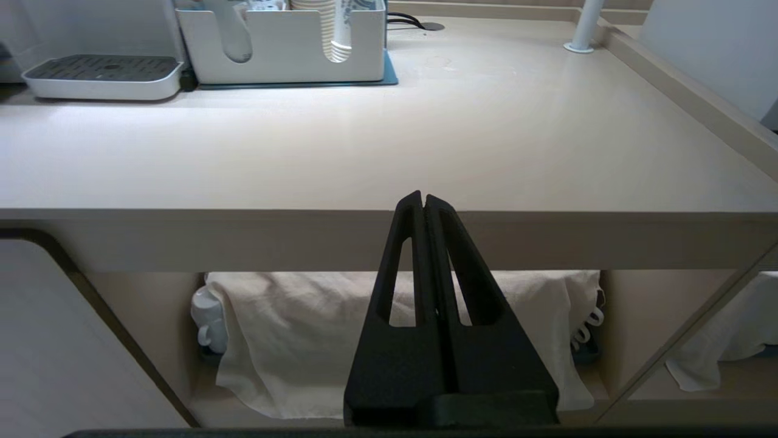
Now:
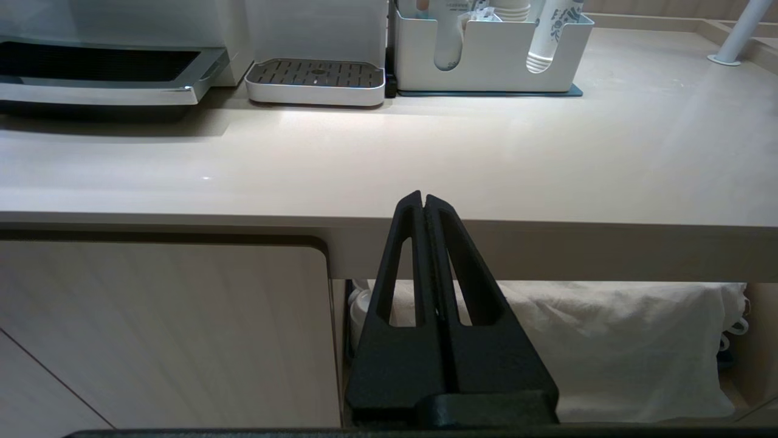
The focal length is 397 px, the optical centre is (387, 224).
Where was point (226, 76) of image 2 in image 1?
[12, 73]
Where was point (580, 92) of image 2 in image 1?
[395, 81]
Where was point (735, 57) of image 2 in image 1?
[588, 44]
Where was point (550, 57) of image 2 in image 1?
[349, 45]
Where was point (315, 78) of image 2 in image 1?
[102, 73]
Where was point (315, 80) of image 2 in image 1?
[99, 75]
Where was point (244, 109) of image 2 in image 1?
[25, 105]
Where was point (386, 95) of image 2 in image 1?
[182, 88]
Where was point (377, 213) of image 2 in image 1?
[78, 204]
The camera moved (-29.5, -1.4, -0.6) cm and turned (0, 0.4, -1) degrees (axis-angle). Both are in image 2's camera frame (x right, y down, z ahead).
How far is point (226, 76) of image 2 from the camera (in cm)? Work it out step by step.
Same point in image 1: (12, 73)
Lens distortion: small
Without the rotation = (12, 73) rotated by (0, -0.4, 1) degrees = (9, 65)
Parallax in x = 9 − 226 = -217 px
Pixels from centre = 9 − 387 = -378 px
Depth = (focal length × move right − pixels from centre × move ahead) ÷ parallax = (397 × (-29.5) − (-378) × (-0.6)) ÷ (-217) = (-11711.5 − 226.8) ÷ (-217) = -11938.3 ÷ (-217) = 55.0 cm
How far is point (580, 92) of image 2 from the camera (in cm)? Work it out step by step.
Same point in image 1: (395, 81)
Lens distortion: small
Without the rotation = (395, 81) rotated by (0, -0.4, 1) degrees = (395, 81)
Parallax in x = 395 − 580 = -185 px
Pixels from centre = 395 − 387 = 8 px
Depth = (focal length × move right − pixels from centre × move ahead) ÷ parallax = (397 × (-29.5) − 8 × (-0.6)) ÷ (-185) = (-11711.5 − (-4.8)) ÷ (-185) = -11706.7 ÷ (-185) = 63.3 cm
